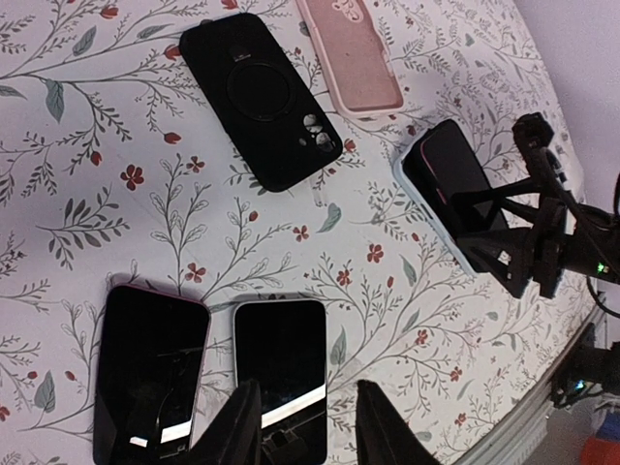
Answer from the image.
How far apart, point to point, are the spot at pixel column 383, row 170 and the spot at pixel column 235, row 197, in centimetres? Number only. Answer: 13.3
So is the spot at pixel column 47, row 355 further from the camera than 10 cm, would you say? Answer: yes
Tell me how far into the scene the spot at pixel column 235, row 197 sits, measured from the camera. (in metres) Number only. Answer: 0.231
